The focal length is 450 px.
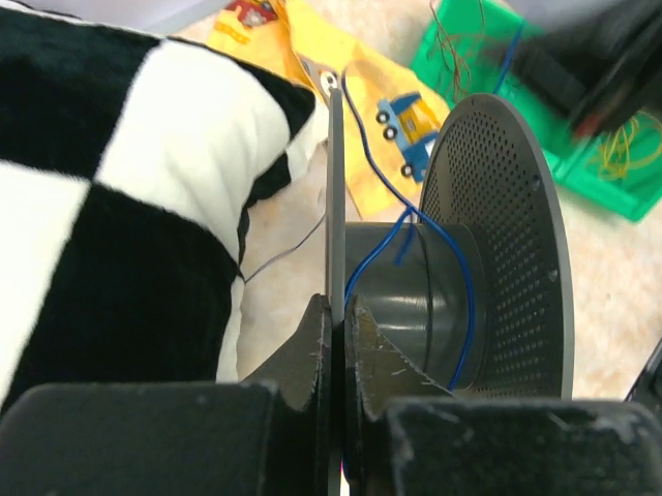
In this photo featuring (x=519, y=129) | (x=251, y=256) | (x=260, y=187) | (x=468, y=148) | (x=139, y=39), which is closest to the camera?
(x=519, y=129)

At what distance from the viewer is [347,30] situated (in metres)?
0.622

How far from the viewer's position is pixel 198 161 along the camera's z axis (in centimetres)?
32.6

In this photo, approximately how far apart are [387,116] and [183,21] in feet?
0.955

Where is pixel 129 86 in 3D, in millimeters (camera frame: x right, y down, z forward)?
(-142, -114, 316)

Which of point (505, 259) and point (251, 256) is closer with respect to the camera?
point (505, 259)

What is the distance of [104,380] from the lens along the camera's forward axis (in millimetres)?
256

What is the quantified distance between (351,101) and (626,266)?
0.426 m

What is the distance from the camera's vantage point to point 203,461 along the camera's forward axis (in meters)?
0.030

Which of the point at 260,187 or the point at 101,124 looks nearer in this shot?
the point at 101,124

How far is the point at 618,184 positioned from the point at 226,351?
1.878 feet

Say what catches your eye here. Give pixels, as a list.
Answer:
- thin blue cable (472,311)

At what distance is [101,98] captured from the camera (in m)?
0.306

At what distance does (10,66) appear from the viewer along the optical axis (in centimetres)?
30.6

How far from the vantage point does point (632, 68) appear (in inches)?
9.66

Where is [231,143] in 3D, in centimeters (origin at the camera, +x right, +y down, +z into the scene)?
(-7.7, -8.1, 34.8)

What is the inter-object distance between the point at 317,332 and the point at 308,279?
0.384m

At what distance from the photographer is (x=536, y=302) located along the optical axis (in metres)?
0.136
